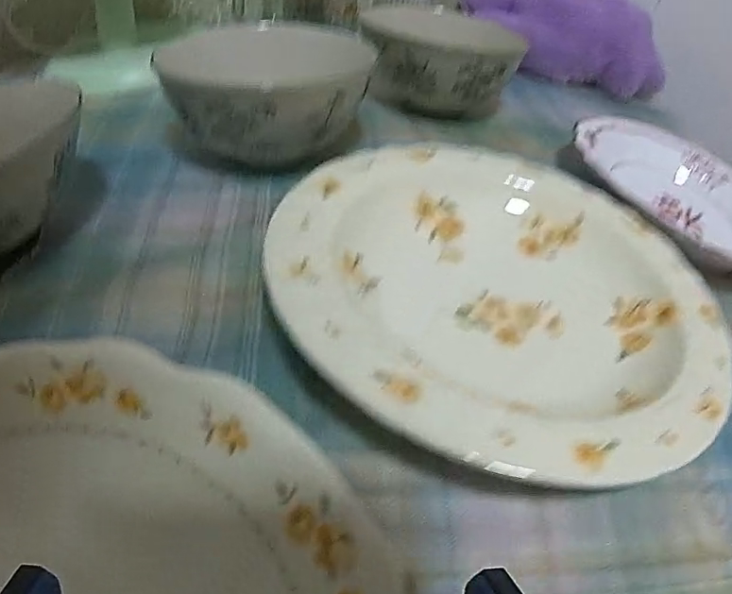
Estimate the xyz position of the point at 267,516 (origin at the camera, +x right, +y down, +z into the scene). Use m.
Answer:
(-0.026, 0.060, 0.151)

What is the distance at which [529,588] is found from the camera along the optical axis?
0.539ft

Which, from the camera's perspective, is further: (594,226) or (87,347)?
(594,226)

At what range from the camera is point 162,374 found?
0.556 ft

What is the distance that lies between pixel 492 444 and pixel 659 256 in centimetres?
16.4

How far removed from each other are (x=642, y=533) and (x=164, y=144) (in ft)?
1.124

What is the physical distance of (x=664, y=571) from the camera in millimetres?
173

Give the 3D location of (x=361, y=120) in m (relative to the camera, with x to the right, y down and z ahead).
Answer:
(0.000, -0.126, 0.403)

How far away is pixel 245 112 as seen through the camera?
0.276 meters

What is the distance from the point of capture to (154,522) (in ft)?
0.511

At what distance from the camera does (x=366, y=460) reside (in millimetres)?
193

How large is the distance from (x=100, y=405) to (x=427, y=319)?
13.4cm

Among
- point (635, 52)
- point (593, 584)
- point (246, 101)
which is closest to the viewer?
point (593, 584)

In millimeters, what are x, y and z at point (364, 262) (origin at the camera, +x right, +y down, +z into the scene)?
(-1, -15, 251)

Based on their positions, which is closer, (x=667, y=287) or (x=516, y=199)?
(x=667, y=287)

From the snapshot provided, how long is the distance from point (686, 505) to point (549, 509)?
65mm

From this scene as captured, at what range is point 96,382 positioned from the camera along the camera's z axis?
0.170 meters

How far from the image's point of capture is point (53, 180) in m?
0.232

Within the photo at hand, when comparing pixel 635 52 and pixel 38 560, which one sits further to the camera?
pixel 635 52

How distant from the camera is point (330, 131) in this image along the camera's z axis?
0.312 meters

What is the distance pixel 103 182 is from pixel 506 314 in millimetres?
236

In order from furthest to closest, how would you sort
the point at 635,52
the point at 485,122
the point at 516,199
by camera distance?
the point at 635,52, the point at 485,122, the point at 516,199

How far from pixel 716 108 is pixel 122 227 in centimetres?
76.3
